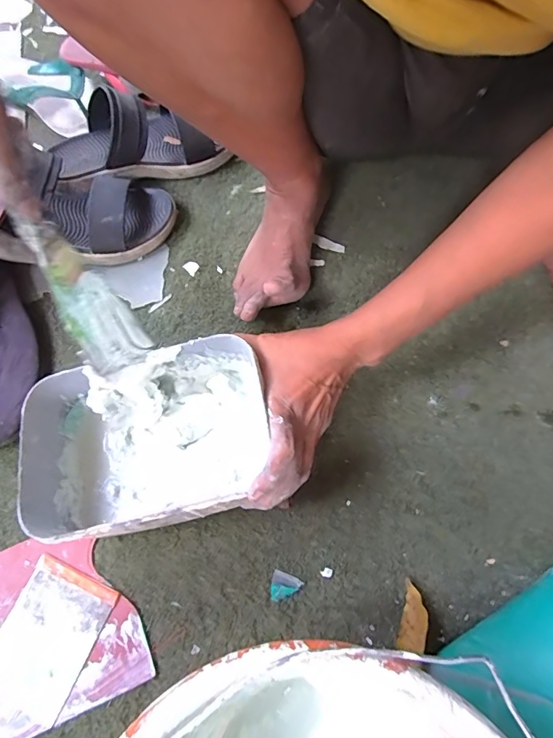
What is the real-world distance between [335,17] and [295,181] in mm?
176

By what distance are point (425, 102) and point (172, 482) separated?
39.2cm

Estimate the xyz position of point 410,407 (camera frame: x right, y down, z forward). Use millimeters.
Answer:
(130, 37, 436)

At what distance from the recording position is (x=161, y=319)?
48.8 cm

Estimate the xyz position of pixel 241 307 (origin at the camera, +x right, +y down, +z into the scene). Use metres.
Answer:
(-0.036, -0.062, 0.453)

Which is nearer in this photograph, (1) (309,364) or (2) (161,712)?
(2) (161,712)

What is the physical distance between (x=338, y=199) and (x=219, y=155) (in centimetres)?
15.6

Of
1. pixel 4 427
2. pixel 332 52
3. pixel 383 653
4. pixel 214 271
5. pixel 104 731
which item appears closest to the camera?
pixel 383 653

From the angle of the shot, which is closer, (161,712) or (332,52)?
(161,712)

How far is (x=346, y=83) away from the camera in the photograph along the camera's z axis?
0.311 m

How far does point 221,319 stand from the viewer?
481 millimetres

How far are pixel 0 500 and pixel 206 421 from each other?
20.7cm

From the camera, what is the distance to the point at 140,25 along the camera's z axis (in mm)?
202

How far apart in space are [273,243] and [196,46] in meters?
0.253

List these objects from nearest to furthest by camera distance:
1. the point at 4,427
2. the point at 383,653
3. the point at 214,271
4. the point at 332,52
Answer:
the point at 383,653 → the point at 332,52 → the point at 4,427 → the point at 214,271

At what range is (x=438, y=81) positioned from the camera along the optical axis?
35.5 cm

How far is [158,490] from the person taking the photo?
0.404m

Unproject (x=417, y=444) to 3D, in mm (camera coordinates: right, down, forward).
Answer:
(133, 71, 424)

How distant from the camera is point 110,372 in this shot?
0.359m

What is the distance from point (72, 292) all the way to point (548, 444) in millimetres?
426

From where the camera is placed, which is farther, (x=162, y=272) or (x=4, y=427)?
(x=162, y=272)

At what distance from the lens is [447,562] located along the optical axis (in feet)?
1.267

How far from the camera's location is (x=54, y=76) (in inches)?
24.82
